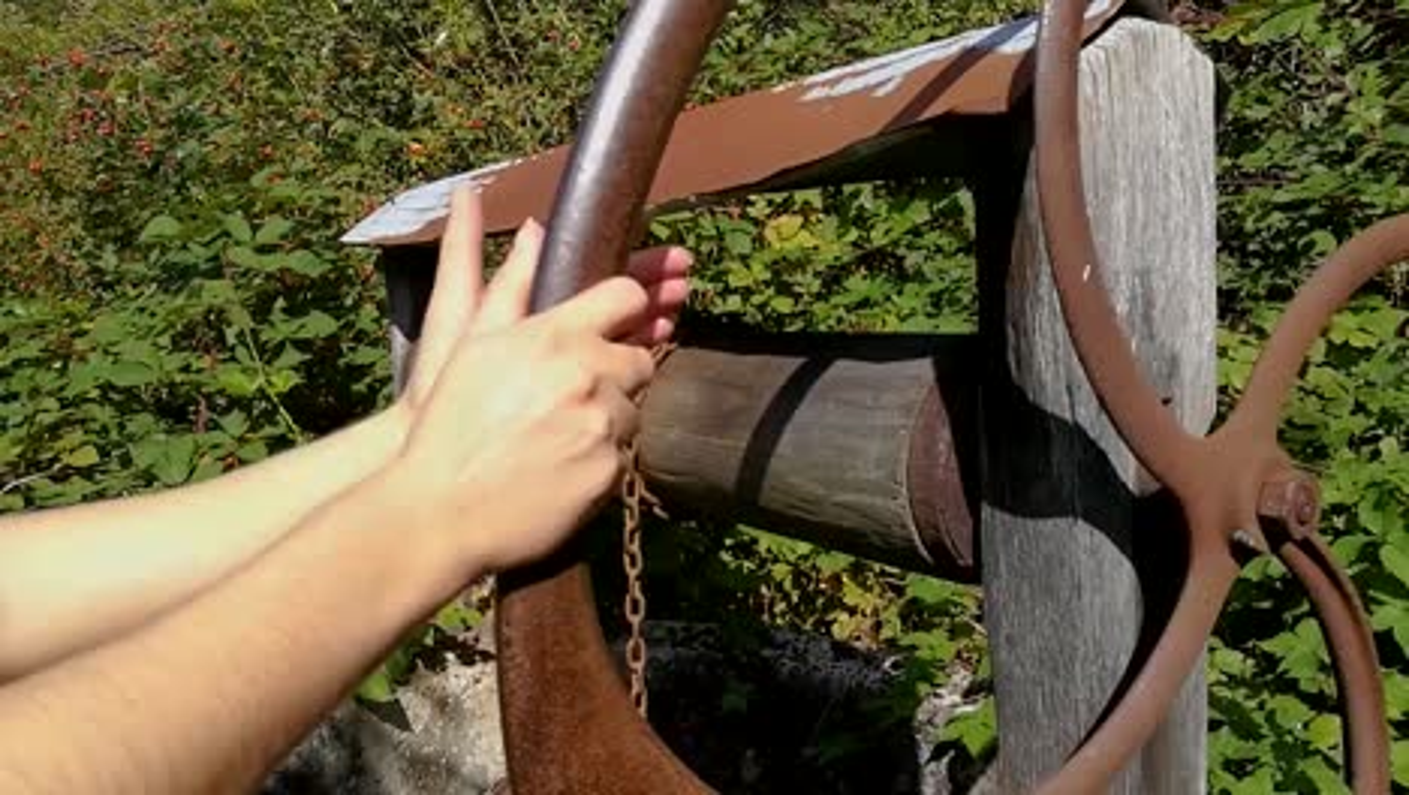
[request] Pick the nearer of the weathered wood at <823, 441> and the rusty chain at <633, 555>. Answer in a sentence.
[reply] For the weathered wood at <823, 441> versus the rusty chain at <633, 555>, closer to the camera is the rusty chain.
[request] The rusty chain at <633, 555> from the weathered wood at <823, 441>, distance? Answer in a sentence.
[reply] From the rusty chain at <633, 555> to the weathered wood at <823, 441> it is 35.0 cm.
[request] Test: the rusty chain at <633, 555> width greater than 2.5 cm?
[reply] no
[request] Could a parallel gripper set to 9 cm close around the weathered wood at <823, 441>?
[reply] no
